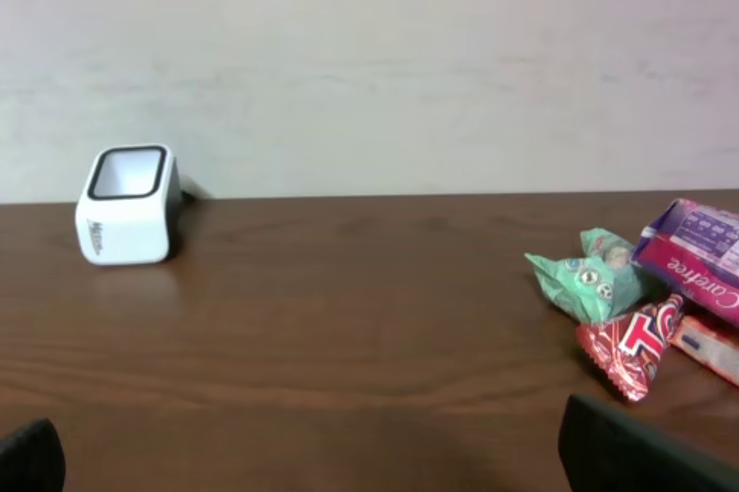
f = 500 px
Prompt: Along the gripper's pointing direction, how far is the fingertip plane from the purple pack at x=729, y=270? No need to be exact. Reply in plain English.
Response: The forward offset of the purple pack at x=729, y=270 from the gripper's fingertips along the tool axis is 20 cm.

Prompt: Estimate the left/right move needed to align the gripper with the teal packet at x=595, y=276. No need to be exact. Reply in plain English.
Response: Lining my fingers up with the teal packet at x=595, y=276 takes a sideways move of 22 cm right.

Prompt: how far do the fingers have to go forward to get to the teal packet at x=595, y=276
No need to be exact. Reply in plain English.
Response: The approach depth from the fingertips to the teal packet at x=595, y=276 is about 26 cm.

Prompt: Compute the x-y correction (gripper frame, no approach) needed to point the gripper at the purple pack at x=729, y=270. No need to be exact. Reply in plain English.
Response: Aligning the claw with the purple pack at x=729, y=270 in the tool frame takes 26 cm right and 5 cm down.

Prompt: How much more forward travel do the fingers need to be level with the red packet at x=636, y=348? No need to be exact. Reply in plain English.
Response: Projected onto the approach axis, the distance from the fingertips to the red packet at x=636, y=348 comes to 19 cm.

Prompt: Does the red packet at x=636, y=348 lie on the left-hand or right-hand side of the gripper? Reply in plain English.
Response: Horizontally, the red packet at x=636, y=348 is offset from the gripper to the right.

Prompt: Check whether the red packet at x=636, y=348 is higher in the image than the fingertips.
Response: Yes.

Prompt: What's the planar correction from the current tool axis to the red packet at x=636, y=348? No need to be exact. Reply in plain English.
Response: In gripper coordinates, pointing the fingers straight at the red packet at x=636, y=348 calls for a shift of 21 cm right and 10 cm down.

